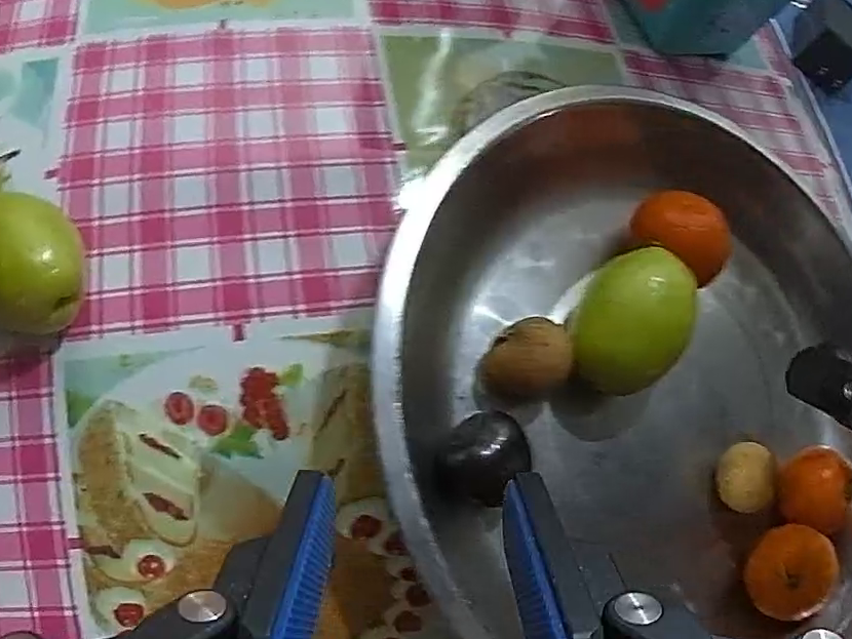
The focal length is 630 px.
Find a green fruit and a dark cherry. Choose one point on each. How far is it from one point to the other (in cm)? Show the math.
Green fruit: pixel (637, 310), depth ~ 19.0 cm
Dark cherry: pixel (483, 453), depth ~ 18.0 cm
Gap across the image ~ 6.5 cm
Depth gap = 19.0 - 18.0 = 1.0 cm
Total distance = sqrt(gap across the image**2 + depth gap**2) = sqrt(6.5**2 + 1.0**2) = 6.6 cm
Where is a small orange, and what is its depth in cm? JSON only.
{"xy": [684, 223], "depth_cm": 21.2}
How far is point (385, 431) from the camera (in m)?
0.163
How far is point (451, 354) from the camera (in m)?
0.206
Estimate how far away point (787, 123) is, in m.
0.301
